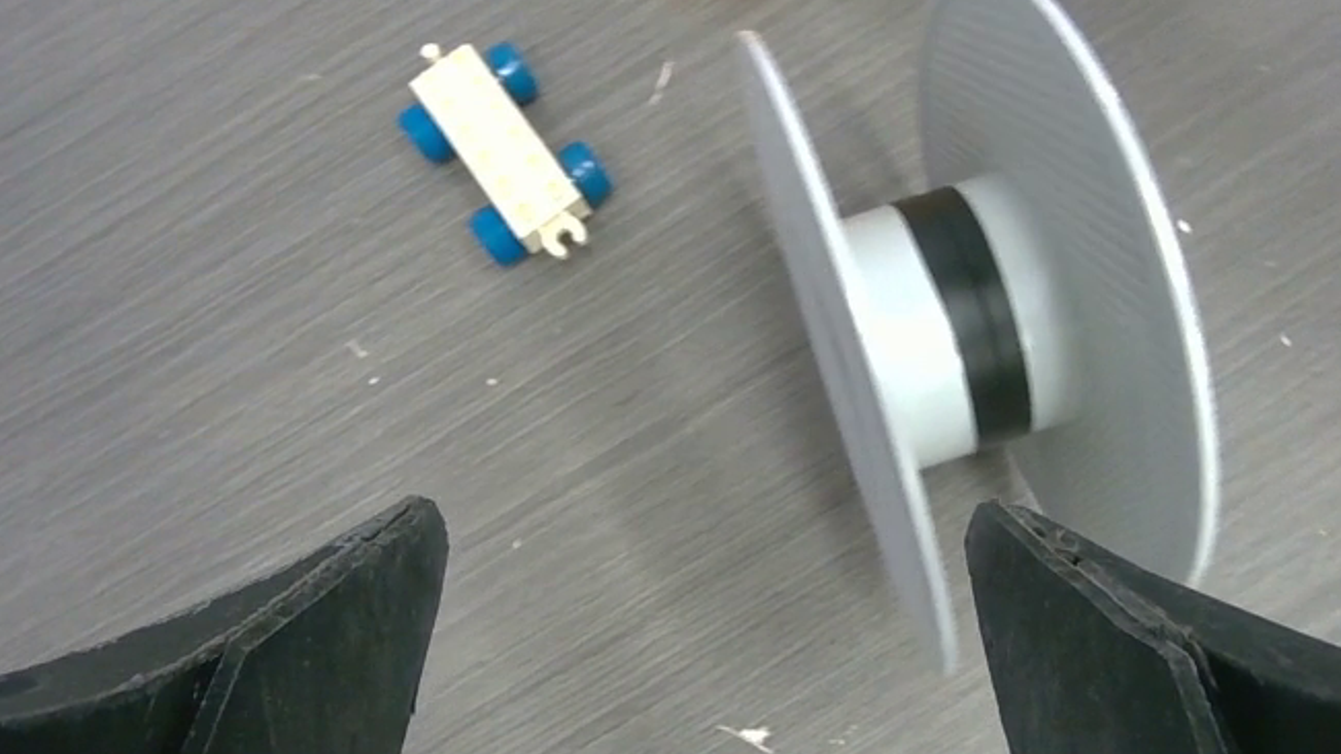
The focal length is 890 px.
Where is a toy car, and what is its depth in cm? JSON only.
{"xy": [472, 87], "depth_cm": 39.2}
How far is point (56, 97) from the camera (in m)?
0.452
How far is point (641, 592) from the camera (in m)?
0.370
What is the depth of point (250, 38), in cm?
44.6
